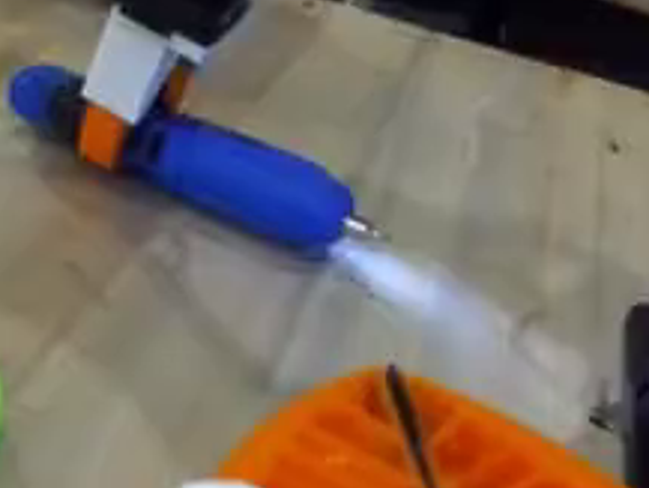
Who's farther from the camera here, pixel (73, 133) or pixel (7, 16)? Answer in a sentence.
Pixel (7, 16) is the farther one.

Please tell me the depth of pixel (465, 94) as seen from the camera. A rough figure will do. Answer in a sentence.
Pixel (465, 94) sits about 87 cm away.

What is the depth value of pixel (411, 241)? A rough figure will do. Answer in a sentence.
Pixel (411, 241) sits about 64 cm away.

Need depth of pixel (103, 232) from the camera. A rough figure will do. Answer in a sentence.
I'd say 56 cm.

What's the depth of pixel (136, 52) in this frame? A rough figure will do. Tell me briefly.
Approximately 56 cm.

